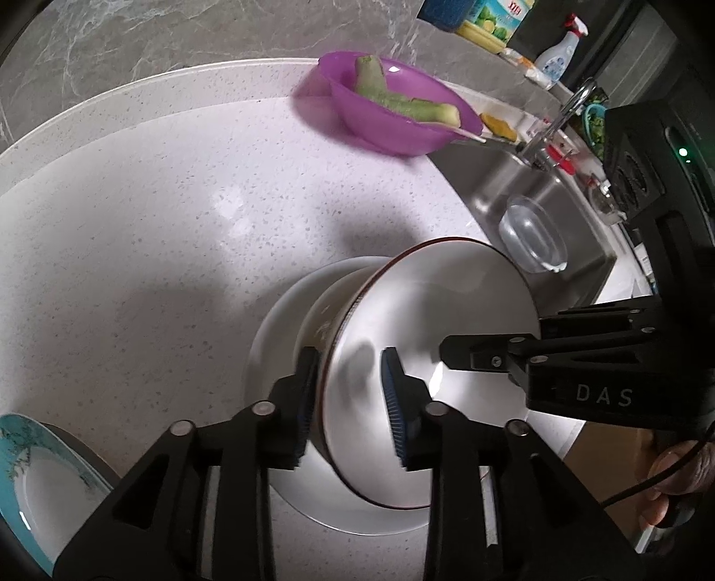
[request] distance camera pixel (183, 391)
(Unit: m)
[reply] 0.162
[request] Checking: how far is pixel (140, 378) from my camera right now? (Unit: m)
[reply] 0.154
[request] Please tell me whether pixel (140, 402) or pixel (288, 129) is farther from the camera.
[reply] pixel (288, 129)
